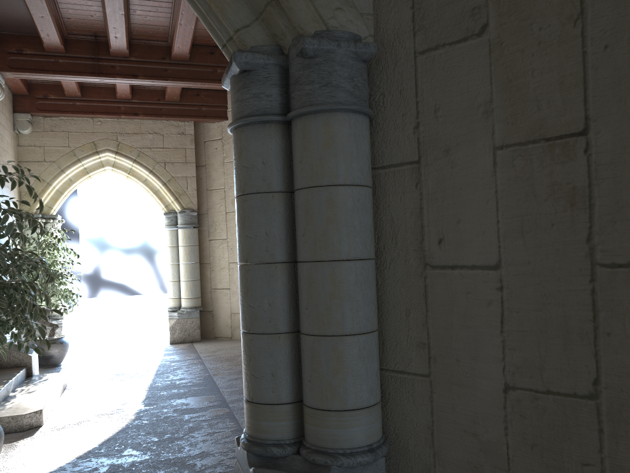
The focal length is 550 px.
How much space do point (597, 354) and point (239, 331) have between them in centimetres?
620

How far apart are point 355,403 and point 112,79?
16.2 ft

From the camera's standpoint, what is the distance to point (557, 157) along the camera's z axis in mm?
1432

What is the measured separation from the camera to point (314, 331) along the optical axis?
67.3 inches

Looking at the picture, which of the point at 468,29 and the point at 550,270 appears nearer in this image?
the point at 550,270

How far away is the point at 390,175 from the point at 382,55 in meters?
0.40

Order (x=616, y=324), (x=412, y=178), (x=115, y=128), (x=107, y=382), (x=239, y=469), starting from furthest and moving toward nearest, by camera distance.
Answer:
1. (x=115, y=128)
2. (x=107, y=382)
3. (x=239, y=469)
4. (x=412, y=178)
5. (x=616, y=324)

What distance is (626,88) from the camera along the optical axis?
1315 millimetres

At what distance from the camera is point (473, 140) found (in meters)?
1.60

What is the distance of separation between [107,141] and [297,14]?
592 centimetres

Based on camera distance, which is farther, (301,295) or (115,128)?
(115,128)

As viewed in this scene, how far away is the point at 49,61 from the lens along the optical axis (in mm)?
5277

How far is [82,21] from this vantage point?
5.05 metres

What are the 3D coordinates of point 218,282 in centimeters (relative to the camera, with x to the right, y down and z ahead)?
(-131, 28, 742)

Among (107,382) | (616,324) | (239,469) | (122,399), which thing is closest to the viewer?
(616,324)

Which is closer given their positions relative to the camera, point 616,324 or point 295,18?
point 616,324

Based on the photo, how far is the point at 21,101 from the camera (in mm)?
6525

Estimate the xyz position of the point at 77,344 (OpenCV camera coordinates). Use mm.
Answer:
(-3274, 1137, 7504)

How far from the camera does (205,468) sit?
2.82 meters

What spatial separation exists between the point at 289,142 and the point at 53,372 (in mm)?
4830

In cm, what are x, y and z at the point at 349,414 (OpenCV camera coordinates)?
(11, 47, 169)

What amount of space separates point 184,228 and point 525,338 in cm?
647

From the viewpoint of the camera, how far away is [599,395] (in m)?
1.38
